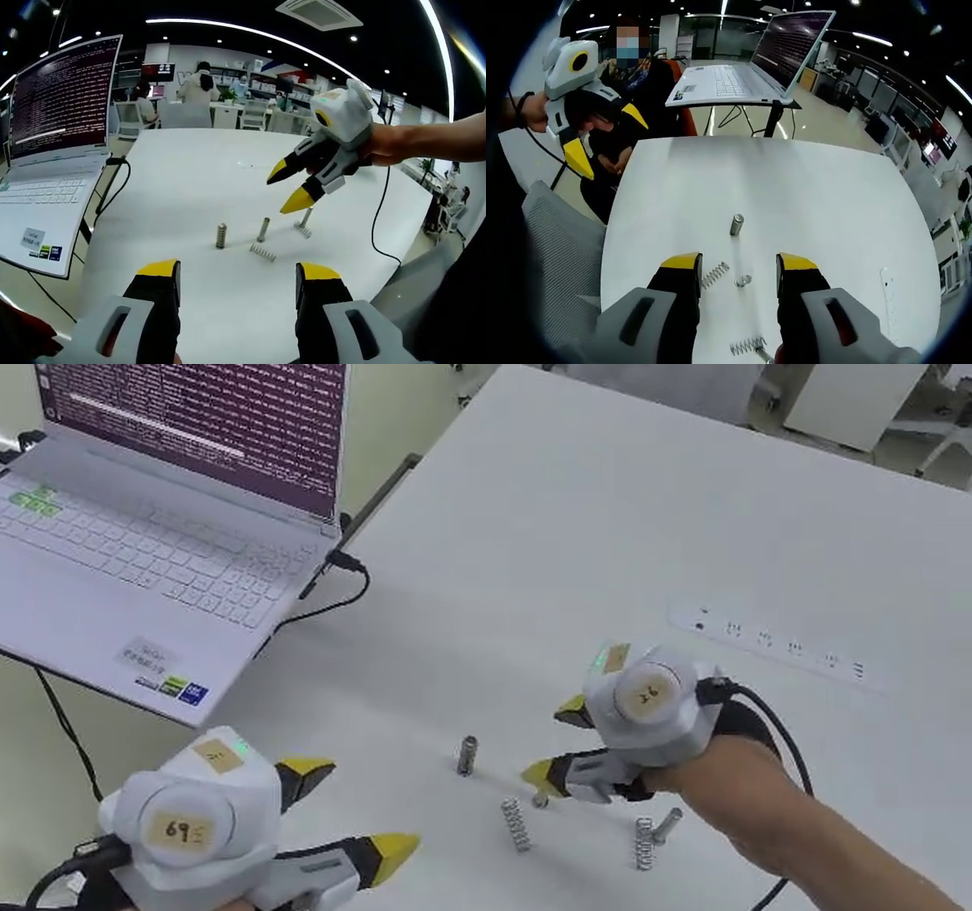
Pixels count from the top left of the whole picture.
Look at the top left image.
**Question:** I'm wondering how far the surface at column 348, row 139 is from the surface at column 105, row 233. I need it in m. Number only.
**Answer:** 0.45

**Question:** I'm wondering how far the surface at column 162, row 87 is from the ribbed pin near column 221, row 236. I need it in m. Number only.
**Answer:** 3.38

**Question:** I'm wondering how far the surface at column 188, row 147 is from the surface at column 327, row 56. I need it in m. Number only.
**Answer:** 5.35

**Question:** I'm wondering how far the surface at column 147, row 106 is from the surface at column 217, row 52. I need it in m. Number only.
**Answer:** 4.28

